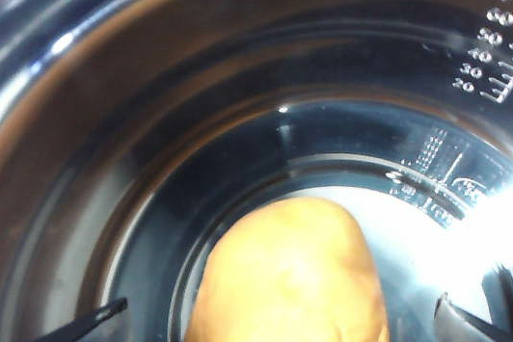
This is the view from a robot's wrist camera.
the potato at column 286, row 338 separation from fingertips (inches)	1.5
